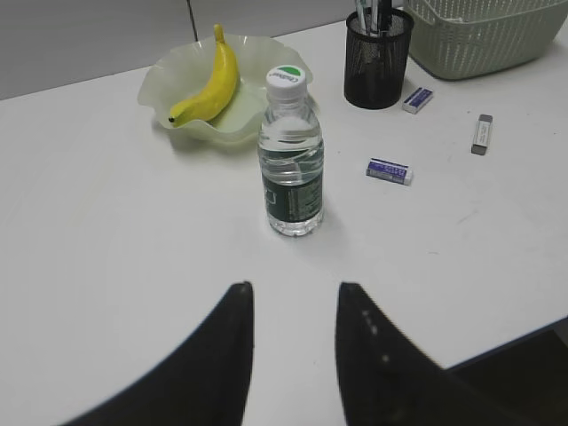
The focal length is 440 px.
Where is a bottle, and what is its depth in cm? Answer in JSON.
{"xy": [291, 156], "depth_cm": 36.5}
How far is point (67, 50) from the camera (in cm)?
62.2
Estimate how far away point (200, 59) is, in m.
0.611
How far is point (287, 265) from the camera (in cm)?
41.8
